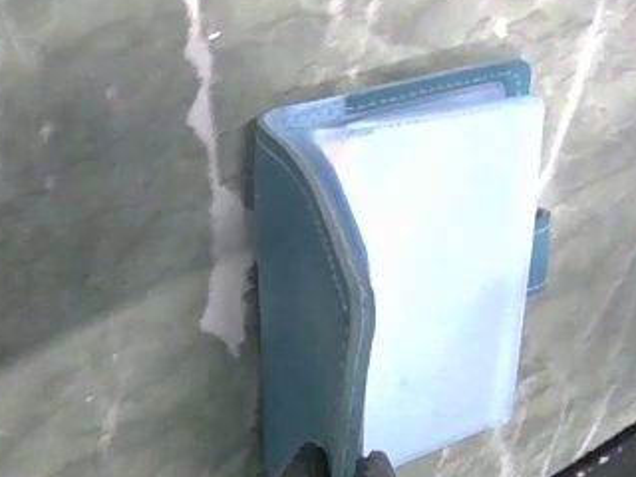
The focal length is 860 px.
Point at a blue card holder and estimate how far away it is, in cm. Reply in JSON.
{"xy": [398, 219], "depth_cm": 19.8}
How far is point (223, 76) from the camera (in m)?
0.167
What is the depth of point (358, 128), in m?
0.184
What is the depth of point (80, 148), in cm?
15.4
